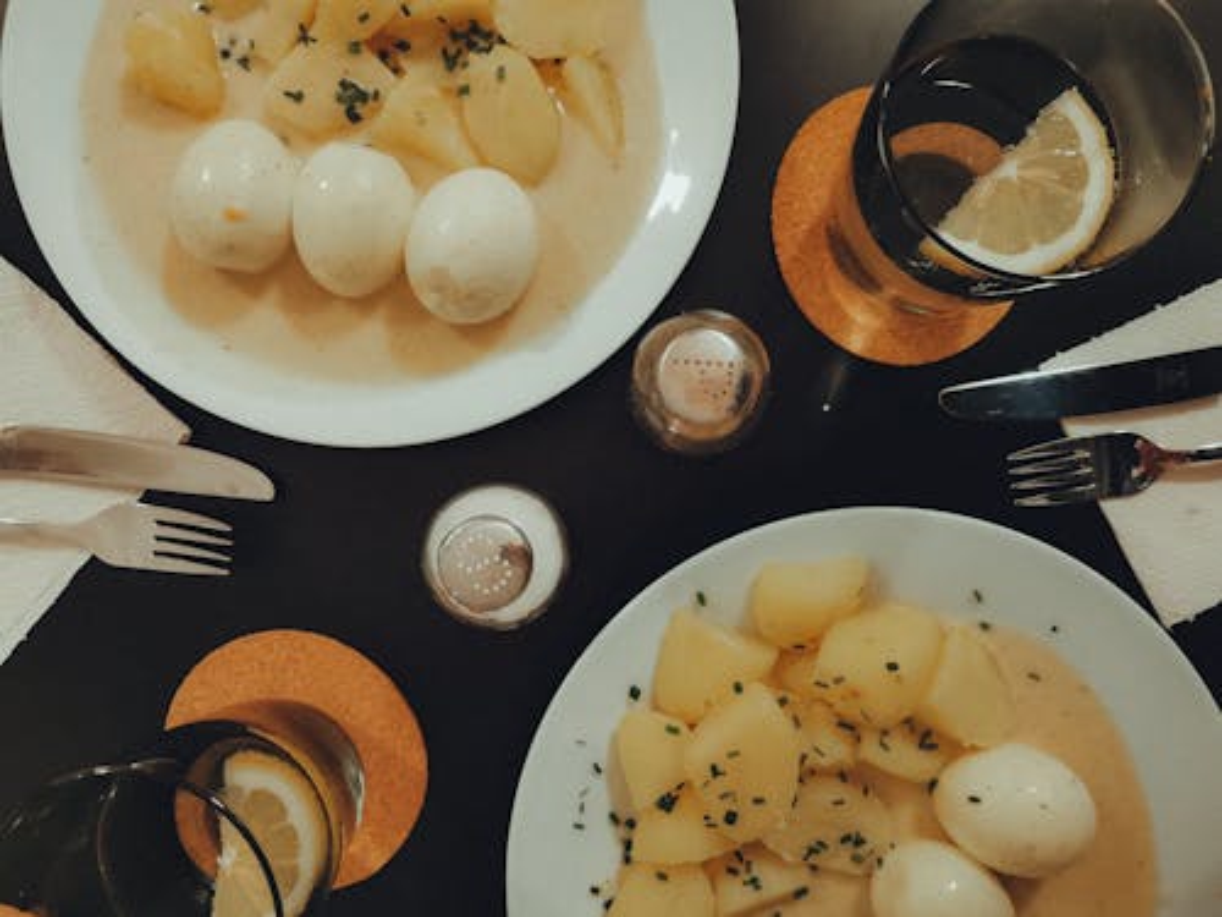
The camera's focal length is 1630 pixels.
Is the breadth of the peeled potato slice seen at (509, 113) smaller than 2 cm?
No

